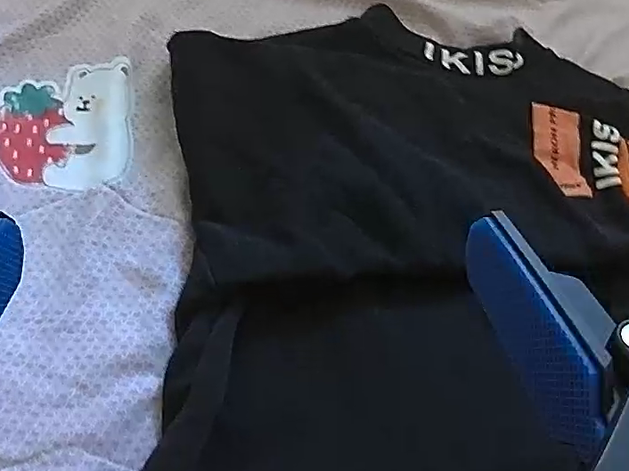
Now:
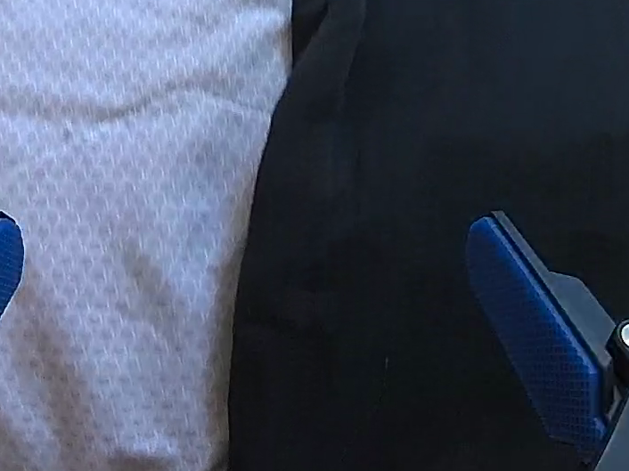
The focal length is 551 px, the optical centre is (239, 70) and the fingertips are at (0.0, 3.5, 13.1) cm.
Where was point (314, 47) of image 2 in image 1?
[173, 431]
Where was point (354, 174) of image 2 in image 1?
out of view
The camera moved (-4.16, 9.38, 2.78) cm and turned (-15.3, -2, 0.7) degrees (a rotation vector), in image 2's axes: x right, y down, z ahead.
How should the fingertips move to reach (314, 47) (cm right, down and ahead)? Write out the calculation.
Same point in image 1: (173, 431)
Lens distortion: too large to triangulate
Estimated depth ≈ 17.9 cm
Right of the camera = (x − centre x) × depth ÷ focal length = (314 − 239) × 17.9 ÷ 551 = 2.4 cm
Down from the camera = (y − centre y) × depth ÷ focal length = (47 − 70) × 17.9 ÷ 551 = -0.7 cm
Offset = (right, down, depth) − fingertips = (2.4, -0.7, 17.9) − (0.0, 3.5, 13.1) = (2.4, -4.2, 4.8) cm
Between the fingers? no
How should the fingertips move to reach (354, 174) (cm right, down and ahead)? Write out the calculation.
Same point in image 1: out of view, so can't triangulate
Estimated depth ≈ 16.1 cm
Right of the camera = (x − centre x) × depth ÷ focal length = (354 − 239) × 16.1 ÷ 551 = 3.4 cm
Down from the camera = (y − centre y) × depth ÷ focal length = (174 − 70) × 16.1 ÷ 551 = 3.0 cm
Offset = (right, down, depth) − fingertips = (3.4, 3.0, 16.1) − (0.0, 3.5, 13.1) = (3.4, -0.5, 3.0) cm
Between the fingers? no
